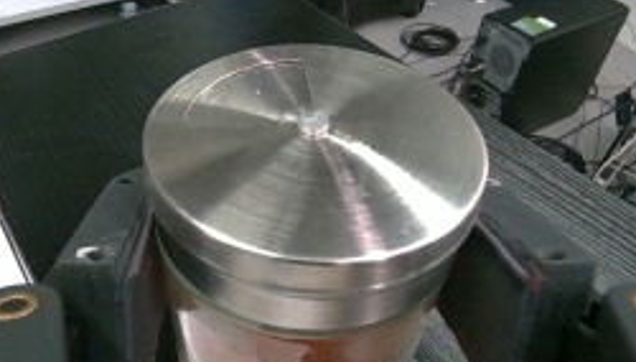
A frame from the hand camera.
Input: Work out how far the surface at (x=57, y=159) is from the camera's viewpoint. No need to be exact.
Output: 21 centimeters
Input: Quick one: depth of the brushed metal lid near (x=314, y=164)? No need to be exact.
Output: 6 centimeters
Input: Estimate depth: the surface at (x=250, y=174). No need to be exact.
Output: 6 centimeters
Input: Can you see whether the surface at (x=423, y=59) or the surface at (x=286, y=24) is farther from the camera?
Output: the surface at (x=423, y=59)
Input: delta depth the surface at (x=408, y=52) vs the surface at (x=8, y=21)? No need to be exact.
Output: 33 centimeters
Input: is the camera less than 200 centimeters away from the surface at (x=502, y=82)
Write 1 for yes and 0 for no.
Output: 1
